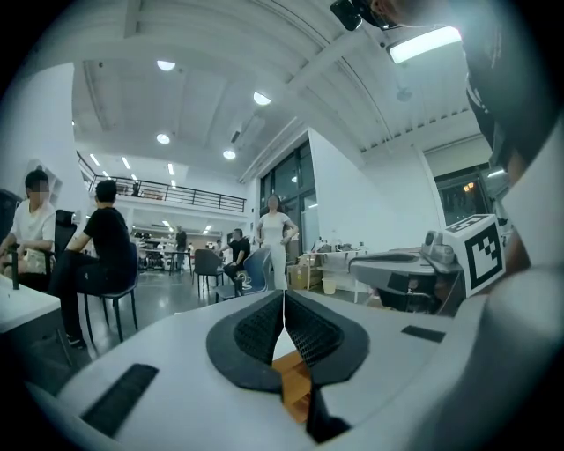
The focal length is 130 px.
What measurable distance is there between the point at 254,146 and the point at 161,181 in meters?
4.50

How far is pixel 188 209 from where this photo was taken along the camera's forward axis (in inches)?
198.26

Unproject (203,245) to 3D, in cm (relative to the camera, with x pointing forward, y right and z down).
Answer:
(586.0, -391.1, 114.1)

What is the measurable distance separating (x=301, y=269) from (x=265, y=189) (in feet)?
15.50

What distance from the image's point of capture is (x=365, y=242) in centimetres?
224.2

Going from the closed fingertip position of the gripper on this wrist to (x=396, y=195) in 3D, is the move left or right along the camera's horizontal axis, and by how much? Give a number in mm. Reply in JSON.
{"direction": "right", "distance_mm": 1939}

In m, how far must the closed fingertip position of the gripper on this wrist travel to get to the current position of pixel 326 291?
2.48

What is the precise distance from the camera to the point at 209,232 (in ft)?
20.08

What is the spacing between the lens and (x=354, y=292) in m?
1.98

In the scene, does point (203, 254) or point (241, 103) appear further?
point (241, 103)

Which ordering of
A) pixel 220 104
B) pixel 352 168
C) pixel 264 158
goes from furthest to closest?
pixel 264 158 > pixel 220 104 > pixel 352 168

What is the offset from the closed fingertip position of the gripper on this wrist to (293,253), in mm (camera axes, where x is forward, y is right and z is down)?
(4144, 309, 968)

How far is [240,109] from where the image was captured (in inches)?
139.31

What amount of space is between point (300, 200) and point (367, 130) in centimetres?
275.3

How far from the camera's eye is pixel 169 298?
1.60 meters

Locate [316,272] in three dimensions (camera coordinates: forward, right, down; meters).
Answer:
(2.668, 0.710, 1.076)

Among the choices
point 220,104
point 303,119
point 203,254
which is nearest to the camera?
point 303,119

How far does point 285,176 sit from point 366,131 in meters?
3.69

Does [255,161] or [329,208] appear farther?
[255,161]

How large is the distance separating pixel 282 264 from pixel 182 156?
20.985 ft

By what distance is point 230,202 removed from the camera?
6.64 metres

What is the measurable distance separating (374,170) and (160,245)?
7291 mm

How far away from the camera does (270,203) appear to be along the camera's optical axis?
1.97 metres

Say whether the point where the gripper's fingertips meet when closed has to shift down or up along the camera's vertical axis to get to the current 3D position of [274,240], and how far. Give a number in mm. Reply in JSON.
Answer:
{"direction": "down", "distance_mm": 193}

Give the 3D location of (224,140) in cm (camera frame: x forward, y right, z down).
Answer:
(475.2, -245.4, -340.1)

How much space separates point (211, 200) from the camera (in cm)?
586.7
